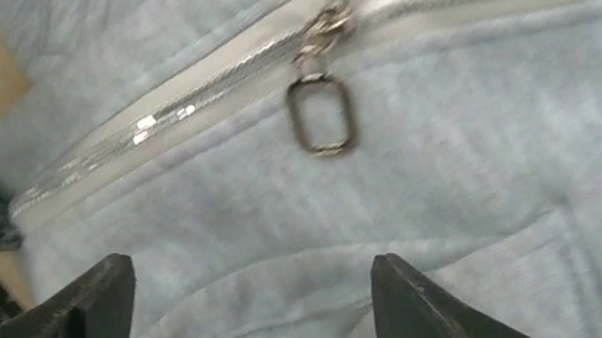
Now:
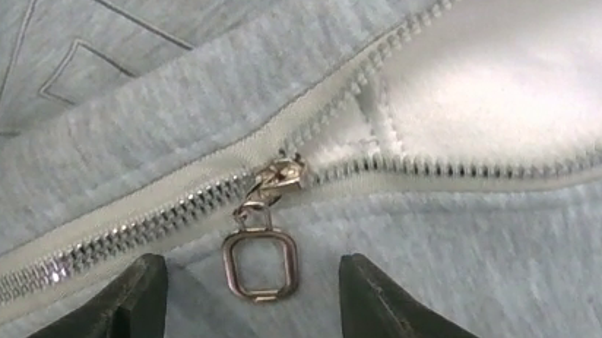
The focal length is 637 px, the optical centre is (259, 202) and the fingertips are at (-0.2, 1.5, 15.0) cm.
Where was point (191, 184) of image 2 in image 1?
[255, 43]
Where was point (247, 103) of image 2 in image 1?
out of view
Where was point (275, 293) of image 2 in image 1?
[339, 145]
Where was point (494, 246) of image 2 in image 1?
[544, 73]
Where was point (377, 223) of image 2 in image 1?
[426, 62]
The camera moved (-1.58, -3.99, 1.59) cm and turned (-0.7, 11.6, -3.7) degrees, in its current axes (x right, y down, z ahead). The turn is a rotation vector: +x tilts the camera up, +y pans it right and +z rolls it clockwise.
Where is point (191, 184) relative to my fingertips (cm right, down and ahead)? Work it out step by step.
In image 1: (255, 43)
Lens distortion: small
Corrected for the turn = (255, 43) rotated by (0.7, -11.6, 3.7) degrees = (135, 27)
Parallax in y = 27 - 184 = -157 px
Pixels from centre = 27 - 202 = -175 px
Depth = (focal length * move down - pixels from centre * move ahead) / parallax = (637 * (-3.99) - (-175) * 1.59) / (-157) = (-2541.63 - (-278.25)) / (-157) = -2263.38 / (-157) = 14.4 cm
Right of the camera = (x - centre x) * depth / focal length = (191 - 259) * 14.4 / 637 = -1.5 cm
Down from the camera = (y - centre y) * depth / focal length = (184 - 202) * 14.4 / 637 = -0.4 cm
From the fingertips = (right, down, depth) - fingertips = (-1.5, -0.4, 14.4) - (-0.2, 1.5, 15.0) = (-1.3, -1.9, -0.6) cm
Between the fingers? maybe
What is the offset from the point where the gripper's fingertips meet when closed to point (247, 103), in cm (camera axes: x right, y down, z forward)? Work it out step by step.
In image 1: out of view, so can't triangulate
Estimated depth ~ 14.9 cm
Right of the camera = (x - centre x) * depth / focal length = (247 - 259) * 14.9 / 637 = -0.3 cm
Down from the camera = (y - centre y) * depth / focal length = (103 - 202) * 14.9 / 637 = -2.3 cm
From the fingertips = (right, down, depth) - fingertips = (-0.3, -2.3, 14.9) - (-0.2, 1.5, 15.0) = (-0.1, -3.8, -0.1) cm
Between the fingers? no
